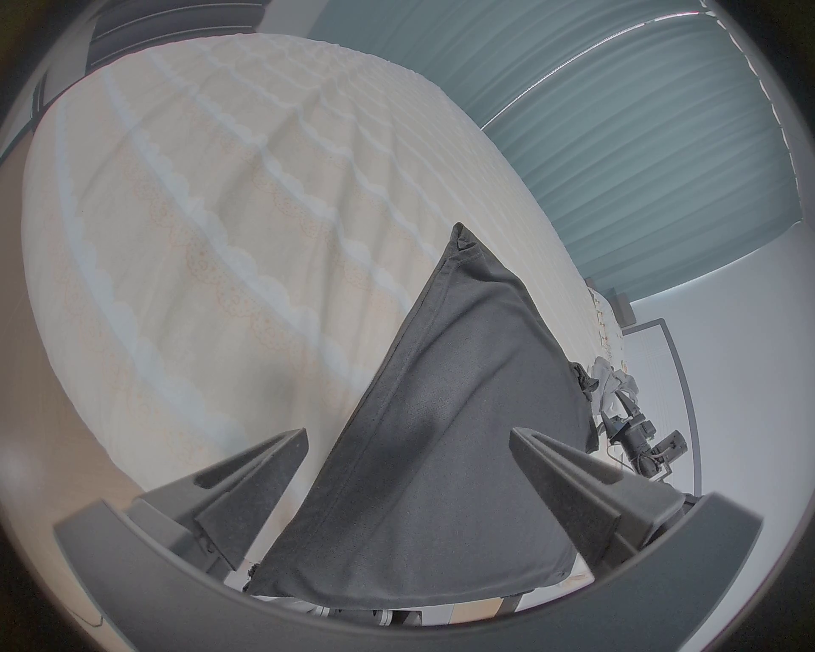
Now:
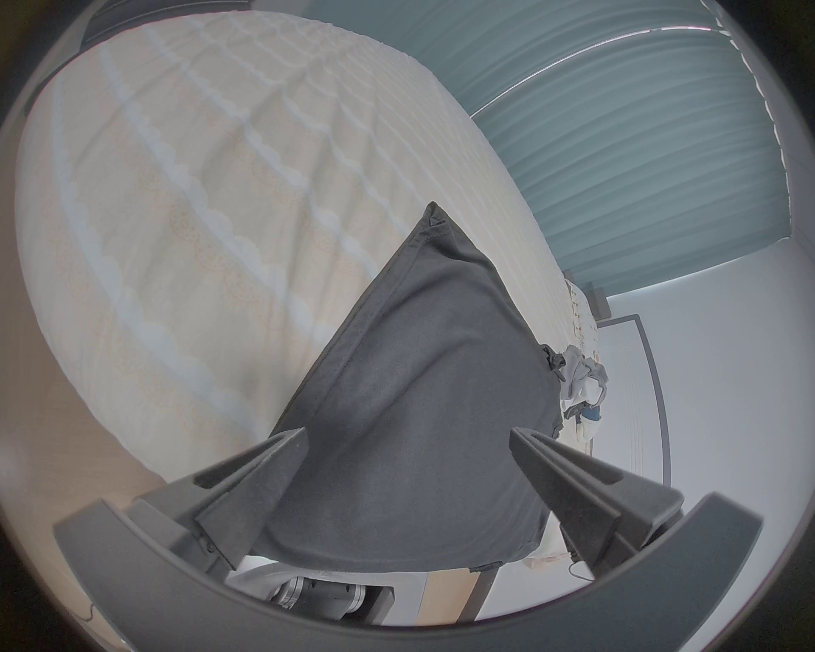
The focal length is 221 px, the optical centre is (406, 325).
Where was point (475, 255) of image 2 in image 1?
[505, 275]
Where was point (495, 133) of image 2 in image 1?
[506, 144]
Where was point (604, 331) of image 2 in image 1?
[630, 338]
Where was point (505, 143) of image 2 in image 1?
[517, 152]
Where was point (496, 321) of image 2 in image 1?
[528, 343]
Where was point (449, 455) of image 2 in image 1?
[487, 490]
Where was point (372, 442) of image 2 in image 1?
[413, 486]
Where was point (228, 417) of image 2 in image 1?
hidden
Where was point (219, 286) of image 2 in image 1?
[247, 334]
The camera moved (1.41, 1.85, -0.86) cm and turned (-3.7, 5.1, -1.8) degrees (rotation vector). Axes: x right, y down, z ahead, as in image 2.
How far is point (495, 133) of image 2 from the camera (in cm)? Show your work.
Match in image 1: (506, 144)
Lens distortion: too large to triangulate
Estimated depth ≈ 105.8 cm
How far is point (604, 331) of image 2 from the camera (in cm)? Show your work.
Match in image 1: (630, 338)
Lens distortion: too large to triangulate
Estimated depth ≈ 126.2 cm
